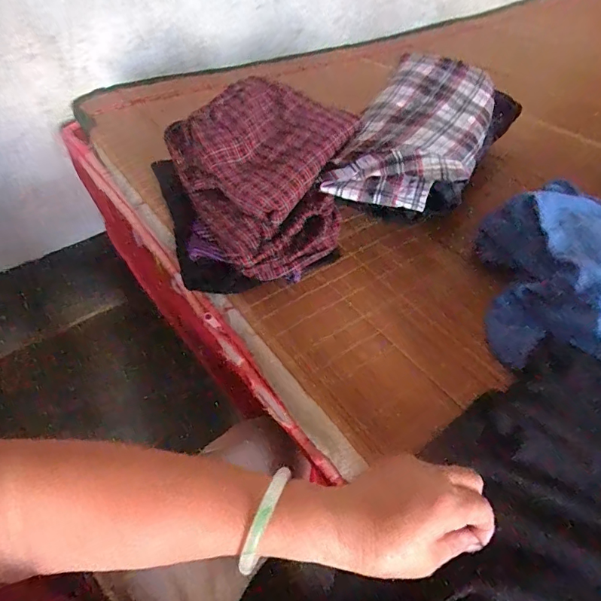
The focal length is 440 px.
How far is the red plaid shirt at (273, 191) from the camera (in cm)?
57.9
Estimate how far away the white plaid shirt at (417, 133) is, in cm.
58.8
